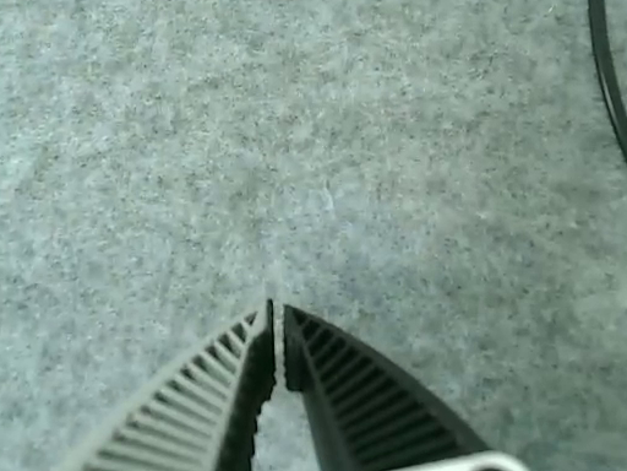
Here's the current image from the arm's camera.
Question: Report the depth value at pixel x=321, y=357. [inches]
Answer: 4 inches

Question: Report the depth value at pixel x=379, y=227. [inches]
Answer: 7 inches

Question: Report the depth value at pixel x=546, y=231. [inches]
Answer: 7 inches

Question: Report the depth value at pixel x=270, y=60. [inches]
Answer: 8 inches

